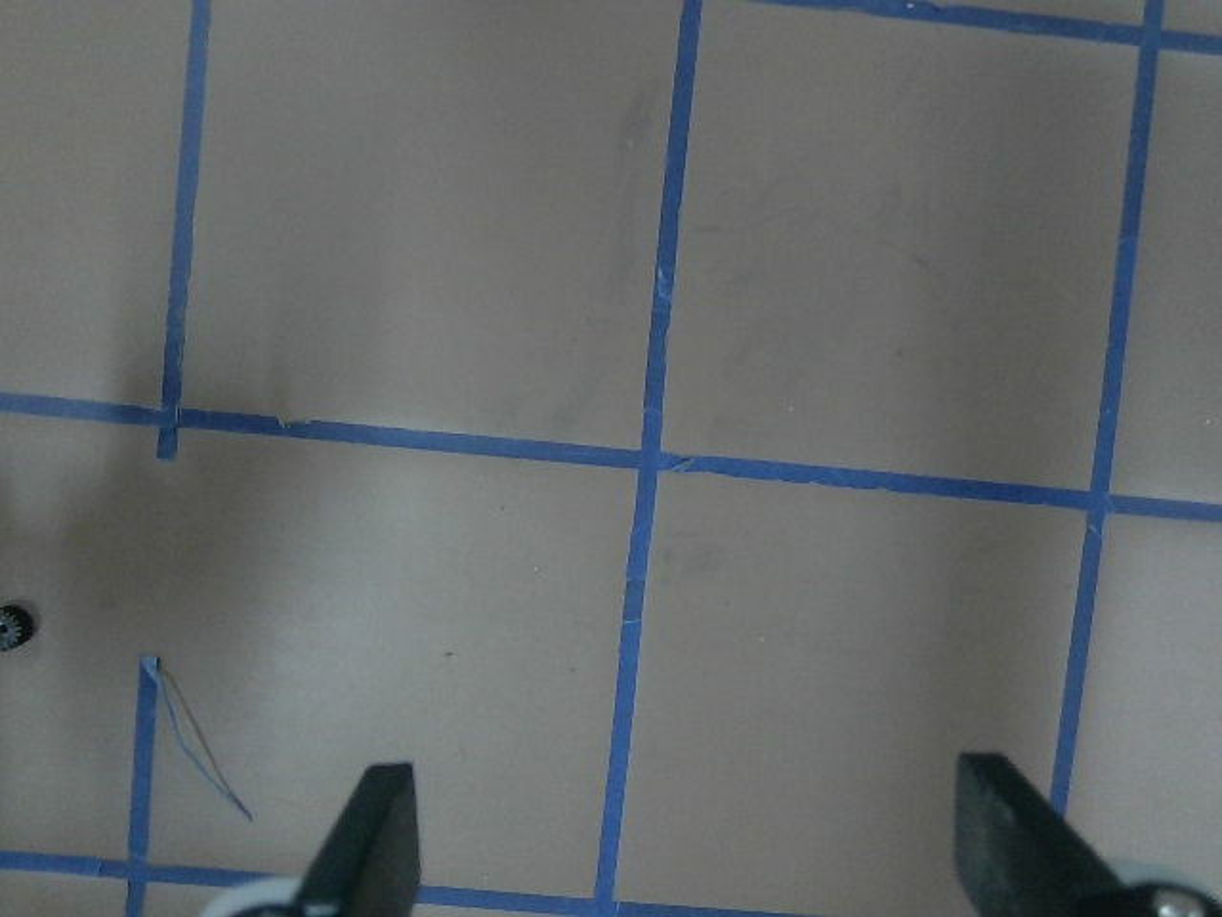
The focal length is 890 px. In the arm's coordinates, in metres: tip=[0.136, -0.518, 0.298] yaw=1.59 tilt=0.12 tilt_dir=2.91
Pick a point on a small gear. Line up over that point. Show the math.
Small gear: pixel (14, 619)
Spot straight below the gripper: (623, 575)
Error right in the image ≈ -0.310 m
Error up in the image ≈ -0.013 m
Image right, in the arm's axes = (cos(yaw), sin(yaw)) = (cos(1.59), sin(1.59)) = (-0.019, 1.000)
Image up, in the arm's axes = (-sin(yaw), cos(yaw)) = (-1.000, -0.019)
Move = error right × image right + error up × image up = -0.310 × (-0.019, 1.000) + (-0.013) × (-1.000, -0.019) = (0.019, -0.310) m
Goal = tip + move = (0.136, -0.518) + (0.019, -0.310) = (0.155, -0.828) m
Length of the move = √(0.019² + (-0.310)²) = 0.311 m
Lined up to begin with (within 0.02 m)? 0.311 ≥ 0.02, so no
